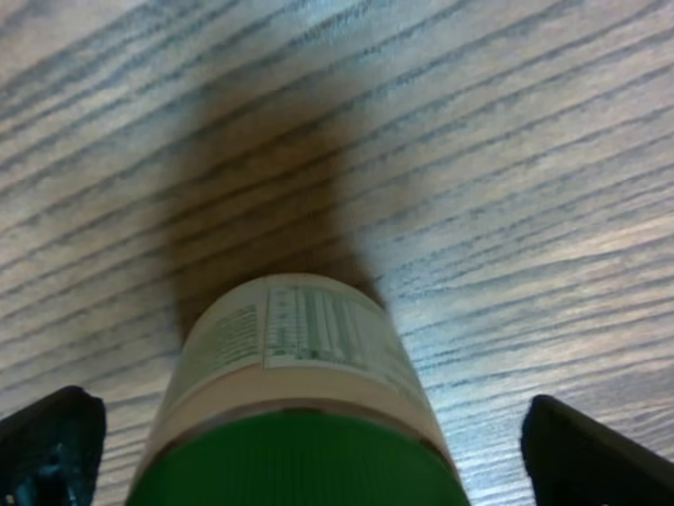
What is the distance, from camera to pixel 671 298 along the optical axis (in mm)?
150

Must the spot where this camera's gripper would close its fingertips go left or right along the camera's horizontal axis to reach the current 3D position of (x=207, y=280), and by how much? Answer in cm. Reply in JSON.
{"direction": "left", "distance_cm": 3.1}

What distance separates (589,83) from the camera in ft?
0.407

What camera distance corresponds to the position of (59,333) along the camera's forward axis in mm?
133

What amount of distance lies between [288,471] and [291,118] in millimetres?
86

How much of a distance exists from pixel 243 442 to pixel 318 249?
7.0cm

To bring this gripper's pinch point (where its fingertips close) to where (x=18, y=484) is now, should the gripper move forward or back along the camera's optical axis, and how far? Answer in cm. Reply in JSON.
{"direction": "back", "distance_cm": 2.4}

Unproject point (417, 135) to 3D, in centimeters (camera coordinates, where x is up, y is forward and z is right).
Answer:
(3.1, 12.4, 2.1)

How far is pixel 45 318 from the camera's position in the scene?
131 mm

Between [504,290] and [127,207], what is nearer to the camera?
[127,207]

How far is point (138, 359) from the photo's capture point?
13.9 centimetres

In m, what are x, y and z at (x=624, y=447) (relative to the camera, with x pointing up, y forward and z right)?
(-0.030, 0.073, 0.044)

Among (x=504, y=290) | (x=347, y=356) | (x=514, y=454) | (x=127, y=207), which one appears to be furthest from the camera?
(x=514, y=454)

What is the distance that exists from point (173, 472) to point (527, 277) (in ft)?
0.373

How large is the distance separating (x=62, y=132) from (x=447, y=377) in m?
0.135

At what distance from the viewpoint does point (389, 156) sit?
4.92 inches

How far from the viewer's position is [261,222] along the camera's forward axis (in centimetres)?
12.8

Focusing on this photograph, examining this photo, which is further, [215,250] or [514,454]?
[514,454]

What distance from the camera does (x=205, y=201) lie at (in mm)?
124

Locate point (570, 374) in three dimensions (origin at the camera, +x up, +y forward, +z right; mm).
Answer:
(-41, 157, 78)

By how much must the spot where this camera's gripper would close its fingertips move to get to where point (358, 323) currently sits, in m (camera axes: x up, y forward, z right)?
(0.017, 0.016, 0.012)

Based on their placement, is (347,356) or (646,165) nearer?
(347,356)

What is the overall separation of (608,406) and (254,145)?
0.487ft

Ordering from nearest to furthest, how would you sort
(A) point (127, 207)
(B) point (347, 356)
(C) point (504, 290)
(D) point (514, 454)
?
(B) point (347, 356) < (A) point (127, 207) < (C) point (504, 290) < (D) point (514, 454)

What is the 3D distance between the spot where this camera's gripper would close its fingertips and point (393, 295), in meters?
0.055

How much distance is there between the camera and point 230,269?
0.131 metres

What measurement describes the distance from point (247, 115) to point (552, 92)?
3.17 inches
